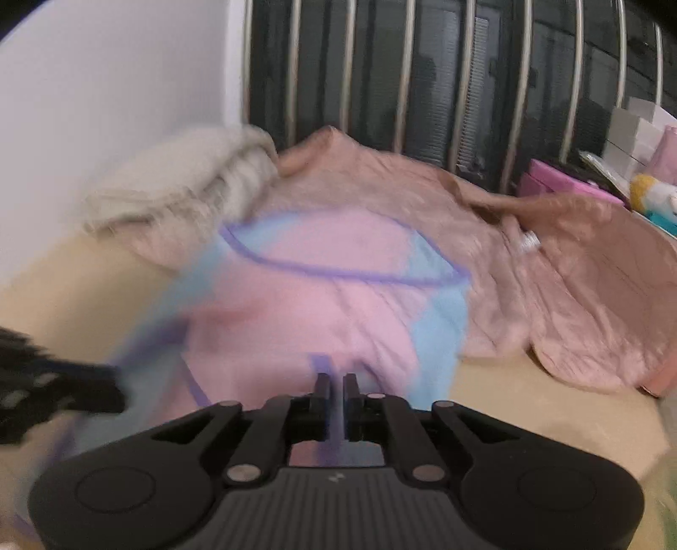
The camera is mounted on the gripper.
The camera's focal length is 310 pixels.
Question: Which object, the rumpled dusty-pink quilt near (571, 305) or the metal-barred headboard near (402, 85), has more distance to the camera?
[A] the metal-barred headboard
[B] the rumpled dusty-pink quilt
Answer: [A]

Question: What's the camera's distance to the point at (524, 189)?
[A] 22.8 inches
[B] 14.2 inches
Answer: [A]

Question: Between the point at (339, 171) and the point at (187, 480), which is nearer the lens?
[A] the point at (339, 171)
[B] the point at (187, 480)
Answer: [B]

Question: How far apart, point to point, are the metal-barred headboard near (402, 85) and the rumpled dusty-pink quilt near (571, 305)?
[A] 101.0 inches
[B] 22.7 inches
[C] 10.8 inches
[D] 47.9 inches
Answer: [B]

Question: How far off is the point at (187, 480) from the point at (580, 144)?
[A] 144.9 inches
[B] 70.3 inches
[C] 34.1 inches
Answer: [C]

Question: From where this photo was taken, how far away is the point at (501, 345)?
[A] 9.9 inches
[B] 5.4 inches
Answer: [A]

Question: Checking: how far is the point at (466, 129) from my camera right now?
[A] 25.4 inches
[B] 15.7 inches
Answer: [A]

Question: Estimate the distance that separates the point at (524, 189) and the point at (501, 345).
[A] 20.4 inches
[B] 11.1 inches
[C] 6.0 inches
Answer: [A]

